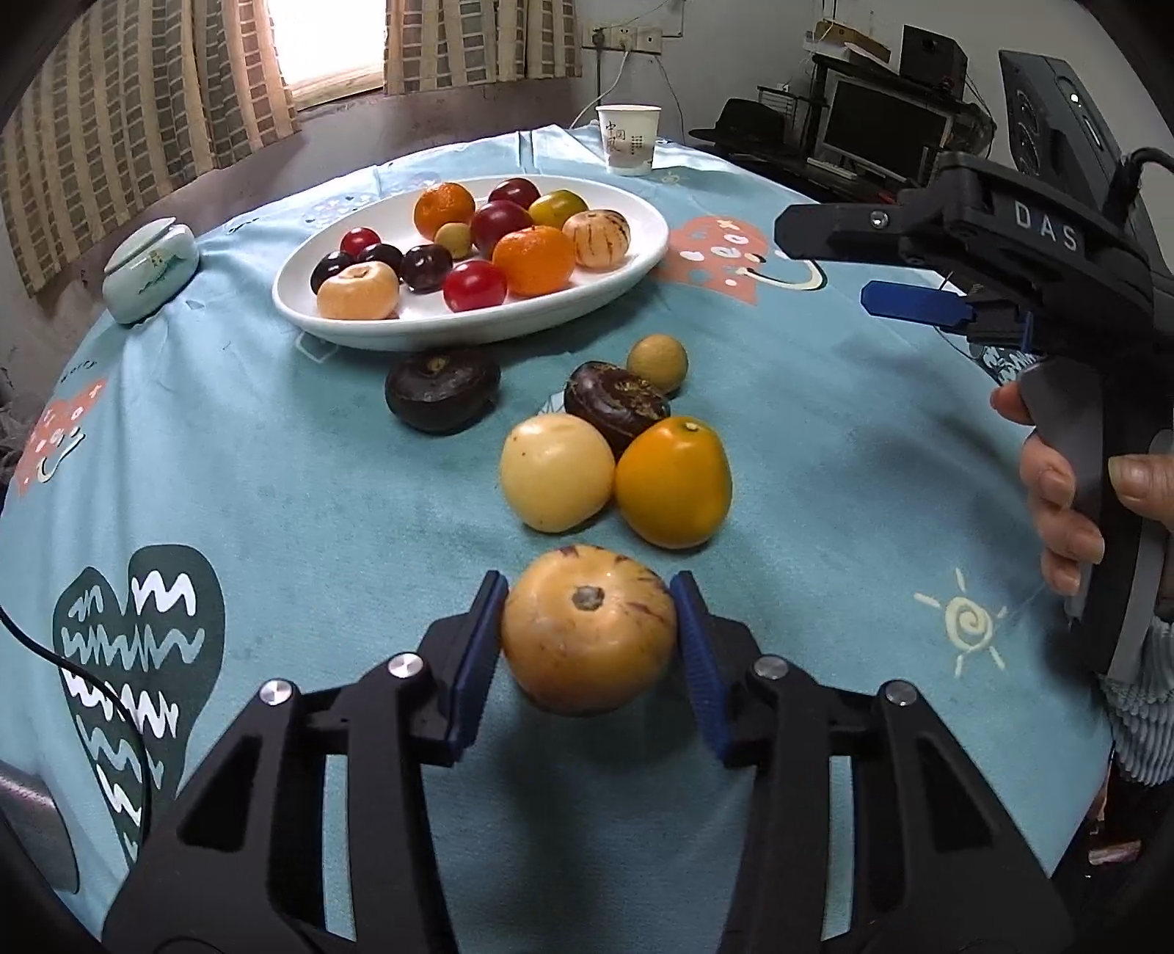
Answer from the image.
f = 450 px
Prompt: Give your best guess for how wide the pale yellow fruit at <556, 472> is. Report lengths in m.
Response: 0.037 m

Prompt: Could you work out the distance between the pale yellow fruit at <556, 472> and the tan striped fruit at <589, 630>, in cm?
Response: 5.3 cm

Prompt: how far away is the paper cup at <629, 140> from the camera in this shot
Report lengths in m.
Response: 0.398 m

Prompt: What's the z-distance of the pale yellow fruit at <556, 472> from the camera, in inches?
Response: 5.4 in

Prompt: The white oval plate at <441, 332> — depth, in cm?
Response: 17.8 cm

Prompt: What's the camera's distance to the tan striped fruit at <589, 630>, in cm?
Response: 9.8 cm

